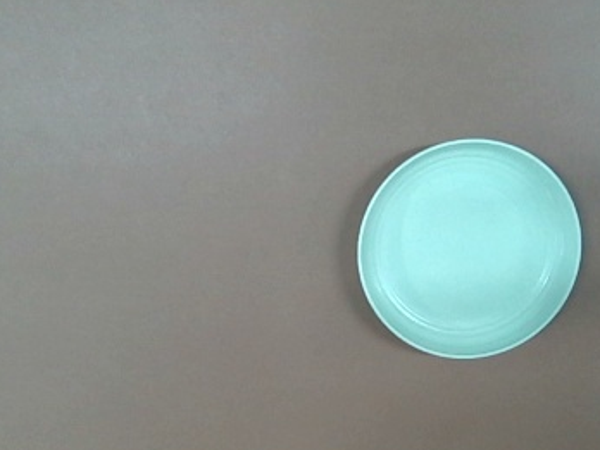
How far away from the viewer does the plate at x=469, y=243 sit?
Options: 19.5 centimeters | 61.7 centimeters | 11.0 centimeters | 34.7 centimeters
61.7 centimeters
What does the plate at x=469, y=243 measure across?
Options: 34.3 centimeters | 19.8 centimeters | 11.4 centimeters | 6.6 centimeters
19.8 centimeters
